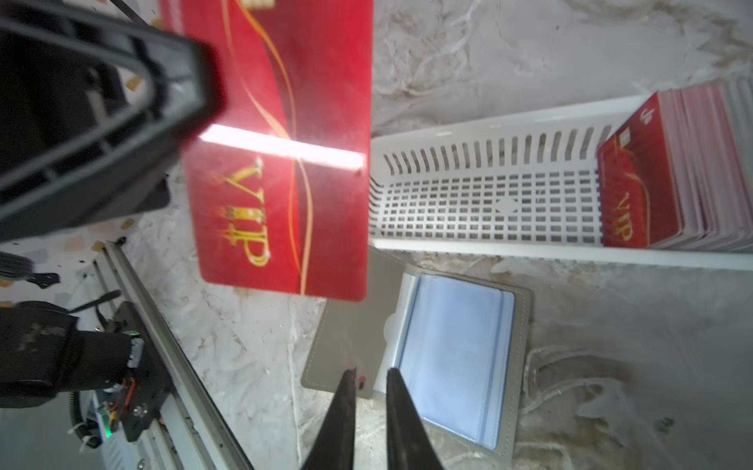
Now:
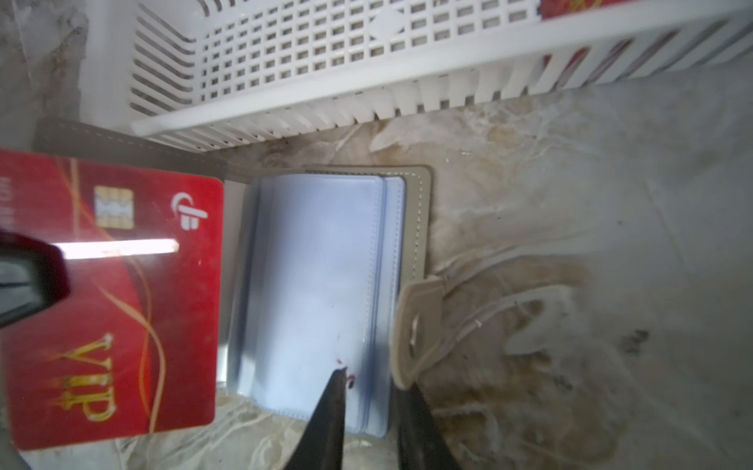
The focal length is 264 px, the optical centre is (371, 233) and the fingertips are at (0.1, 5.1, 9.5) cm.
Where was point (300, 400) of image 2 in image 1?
[441, 415]
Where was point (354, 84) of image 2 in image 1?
[485, 250]
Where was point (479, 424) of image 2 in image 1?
[558, 457]
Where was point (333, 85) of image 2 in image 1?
[472, 248]
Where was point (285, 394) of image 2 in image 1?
[429, 407]
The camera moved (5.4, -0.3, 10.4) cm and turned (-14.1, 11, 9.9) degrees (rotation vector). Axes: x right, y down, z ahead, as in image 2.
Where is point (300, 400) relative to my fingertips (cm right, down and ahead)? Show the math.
Same point in image 1: (441, 415)
Lens distortion: small
Without the rotation = (441, 415) rotated by (14.1, -11, -9.9) degrees = (404, 319)
Disparity in x = 404 − 300 = 104 px
Pixels from centre = 404 − 371 = 33 px
Depth = (focal length × move right − pixels from centre × move ahead) / disparity = (264 × 5.4 − 33 × 10.4) / 104 = (1425.6 − 343.2) / 104 = 1082.4 / 104 = 10.4 cm
Right of the camera ≈ -2.8 cm
Down from the camera ≈ 6.1 cm
From the fingertips = (right, down, depth) − fingertips = (-2.8, 6.1, 10.4) − (0.1, 5.1, 9.5) = (-2.9, 1.0, 0.9) cm
Between the fingers? maybe
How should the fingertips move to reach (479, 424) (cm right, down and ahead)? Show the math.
Same point in image 1: (558, 457)
Lens distortion: small
Without the rotation = (558, 457) rotated by (14.1, -11, -9.9) degrees = (494, 325)
Disparity in y = 325 − 424 = -99 px
Pixels from centre = 325 − 233 = 92 px
Depth = (focal length × move down − pixels from centre × move ahead) / disparity = (264 × (-0.3) − 92 × 10.4) / (-99) = (-79.2 − 956.8) / (-99) = -1036 / (-99) = 10.5 cm
Right of the camera ≈ 4.3 cm
Down from the camera ≈ 7.1 cm
From the fingertips = (right, down, depth) − fingertips = (4.3, 7.1, 10.5) − (0.1, 5.1, 9.5) = (4.2, 2.0, 1.0) cm
Between the fingers? no
